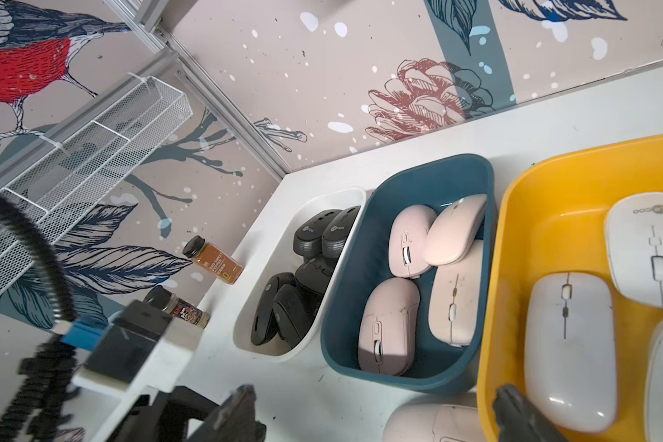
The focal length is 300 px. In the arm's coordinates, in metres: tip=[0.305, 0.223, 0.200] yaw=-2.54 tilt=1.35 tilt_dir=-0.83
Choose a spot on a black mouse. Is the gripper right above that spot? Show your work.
Black mouse: pixel (308, 234)
Where the gripper would land: below the image
Offset right in the image ≈ -0.187 m
Offset up in the image ≈ 0.286 m
Image right, in the arm's axes = (cos(yaw), sin(yaw)) = (cos(-2.54), sin(-2.54)) = (-0.824, -0.566)
Image up, in the arm's axes = (-sin(yaw), cos(yaw)) = (0.566, -0.824)
Move = offset right × image right + offset up × image up = -0.187 × (-0.824, -0.566) + 0.286 × (0.566, -0.824) = (0.316, -0.130) m
Target = tip + move = (0.305, 0.223) + (0.316, -0.130) = (0.621, 0.093) m
Length of the move = √(0.316² + (-0.130)²) = 0.342 m
Lined up (within 0.02 m)? 0.342 ≥ 0.02, so no
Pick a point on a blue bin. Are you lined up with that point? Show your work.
Blue bin: pixel (438, 182)
Where the gripper would land: below the image
Offset right in the image ≈ 0.009 m
Offset up in the image ≈ 0.287 m
Image right, in the arm's axes = (cos(yaw), sin(yaw)) = (cos(-2.54), sin(-2.54)) = (-0.824, -0.566)
Image up, in the arm's axes = (-sin(yaw), cos(yaw)) = (0.566, -0.824)
Move = offset right × image right + offset up × image up = 0.009 × (-0.824, -0.566) + 0.287 × (0.566, -0.824) = (0.155, -0.242) m
Target = tip + move = (0.305, 0.223) + (0.155, -0.242) = (0.460, -0.019) m
Length of the move = √(0.155² + (-0.242)²) = 0.287 m
Lined up (within 0.02 m)? 0.287 ≥ 0.02, so no
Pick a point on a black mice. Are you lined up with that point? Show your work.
Black mice: pixel (264, 329)
Where the gripper would land: below the image
Offset right in the image ≈ -0.247 m
Offset up in the image ≈ 0.166 m
Image right, in the arm's axes = (cos(yaw), sin(yaw)) = (cos(-2.54), sin(-2.54)) = (-0.824, -0.566)
Image up, in the arm's axes = (-sin(yaw), cos(yaw)) = (0.566, -0.824)
Move = offset right × image right + offset up × image up = -0.247 × (-0.824, -0.566) + 0.166 × (0.566, -0.824) = (0.297, 0.003) m
Target = tip + move = (0.305, 0.223) + (0.297, 0.003) = (0.602, 0.226) m
Length of the move = √(0.297² + 0.003²) = 0.297 m
Lined up (within 0.02 m)? 0.297 ≥ 0.02, so no
